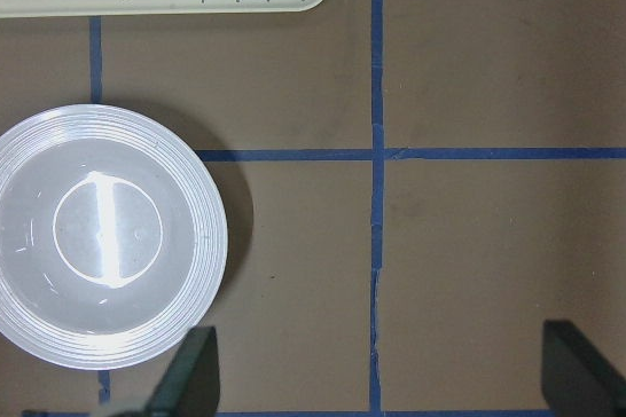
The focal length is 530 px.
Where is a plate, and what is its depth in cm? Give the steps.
Position in the image: (99, 228)
Opposite edges: (97, 105), (97, 369)
Span in pixels = 369 − 105 = 264 px
True span ≈ 22.5 cm
Depth = focal length × true span / span in pixels = 530 × 22.5 / 264 = 45.2 cm
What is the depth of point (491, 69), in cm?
46.9
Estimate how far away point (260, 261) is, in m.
0.478
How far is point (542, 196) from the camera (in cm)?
47.7
